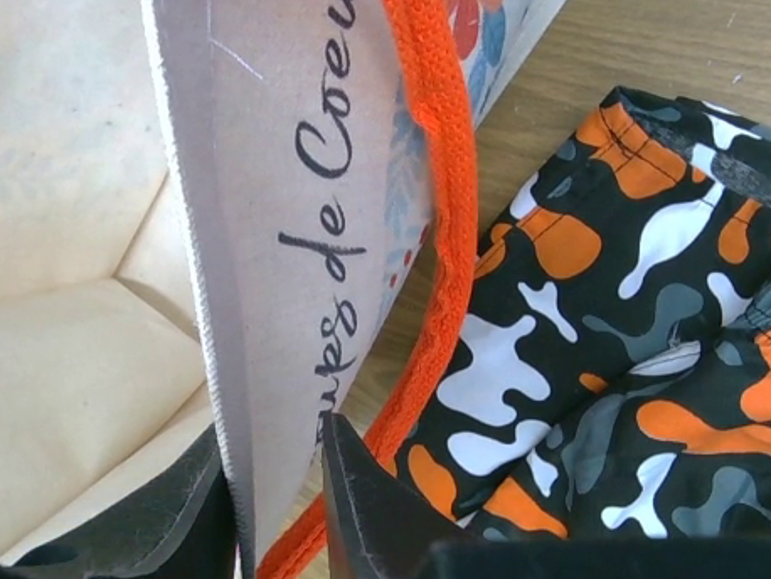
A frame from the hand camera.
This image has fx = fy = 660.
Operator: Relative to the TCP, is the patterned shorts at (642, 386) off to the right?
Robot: Yes.
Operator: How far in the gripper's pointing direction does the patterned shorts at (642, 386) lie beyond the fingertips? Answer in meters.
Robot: I'd say 0.056 metres.
